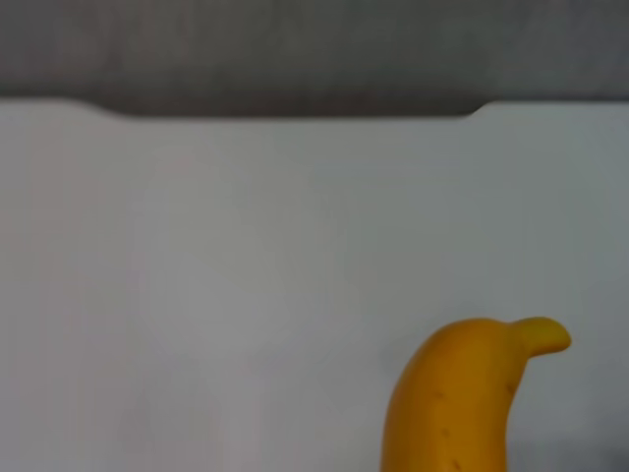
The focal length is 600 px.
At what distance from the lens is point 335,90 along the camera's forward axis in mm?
559

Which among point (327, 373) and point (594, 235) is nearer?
point (327, 373)

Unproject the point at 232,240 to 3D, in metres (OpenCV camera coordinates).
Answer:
(-0.055, 0.001, 0.438)

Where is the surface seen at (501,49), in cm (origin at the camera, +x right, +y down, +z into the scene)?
(18.1, -17.7, 56.5)

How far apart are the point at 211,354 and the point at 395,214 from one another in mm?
205

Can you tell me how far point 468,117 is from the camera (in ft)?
1.998

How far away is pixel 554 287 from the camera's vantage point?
18.58 inches

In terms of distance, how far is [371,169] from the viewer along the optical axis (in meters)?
0.531

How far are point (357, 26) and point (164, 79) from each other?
168mm

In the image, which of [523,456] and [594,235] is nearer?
[523,456]

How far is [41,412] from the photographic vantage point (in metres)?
0.327

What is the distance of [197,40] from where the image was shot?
481mm

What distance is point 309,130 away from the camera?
0.545 meters

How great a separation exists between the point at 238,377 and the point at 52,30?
286 millimetres

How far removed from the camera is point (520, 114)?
0.633 metres

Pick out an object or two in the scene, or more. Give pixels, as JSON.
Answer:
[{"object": "banana", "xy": [457, 393]}]

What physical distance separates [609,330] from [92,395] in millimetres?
368
